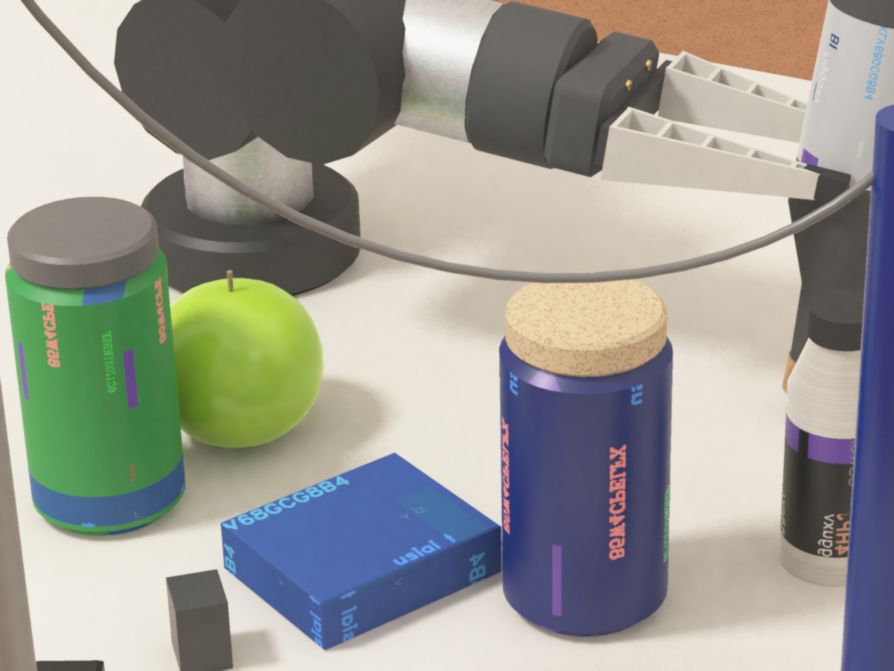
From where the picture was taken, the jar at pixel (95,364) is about 1.080 m away.
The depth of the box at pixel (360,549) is 1.069 m.
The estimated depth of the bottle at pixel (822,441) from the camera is 1.047 m.
